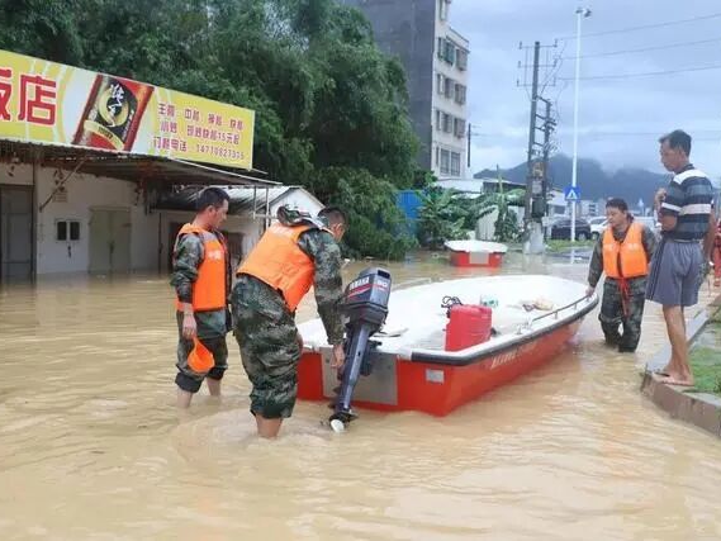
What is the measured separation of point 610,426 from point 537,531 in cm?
224

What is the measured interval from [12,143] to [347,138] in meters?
14.5

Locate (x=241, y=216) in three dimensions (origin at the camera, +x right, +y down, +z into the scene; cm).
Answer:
(-283, -130, 1846)

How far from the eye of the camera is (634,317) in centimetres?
846

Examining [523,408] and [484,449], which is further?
[523,408]

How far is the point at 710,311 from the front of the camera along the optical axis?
1063 centimetres

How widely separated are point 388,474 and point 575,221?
3935 centimetres

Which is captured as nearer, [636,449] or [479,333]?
[636,449]

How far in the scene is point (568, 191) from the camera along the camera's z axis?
110 ft

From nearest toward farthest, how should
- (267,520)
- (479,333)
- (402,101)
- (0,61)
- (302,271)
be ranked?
(267,520)
(302,271)
(479,333)
(0,61)
(402,101)

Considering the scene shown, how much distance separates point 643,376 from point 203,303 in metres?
3.98

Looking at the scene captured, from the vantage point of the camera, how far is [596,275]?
8718 millimetres

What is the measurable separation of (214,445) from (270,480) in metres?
0.74

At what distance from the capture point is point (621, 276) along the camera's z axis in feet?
27.4

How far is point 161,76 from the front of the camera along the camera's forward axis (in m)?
20.4

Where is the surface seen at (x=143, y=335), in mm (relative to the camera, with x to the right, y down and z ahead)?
(-2632, 785, 9439)

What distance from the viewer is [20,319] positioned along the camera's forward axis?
10400mm

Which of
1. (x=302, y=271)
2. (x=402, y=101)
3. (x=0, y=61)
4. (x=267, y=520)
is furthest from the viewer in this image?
(x=402, y=101)

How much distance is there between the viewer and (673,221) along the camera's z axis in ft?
19.2

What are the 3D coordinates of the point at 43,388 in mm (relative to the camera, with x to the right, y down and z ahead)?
(-2635, 980, 6474)

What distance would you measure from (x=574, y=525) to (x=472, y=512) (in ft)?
1.65

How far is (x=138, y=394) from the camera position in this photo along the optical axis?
6327 mm

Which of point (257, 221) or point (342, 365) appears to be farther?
point (257, 221)
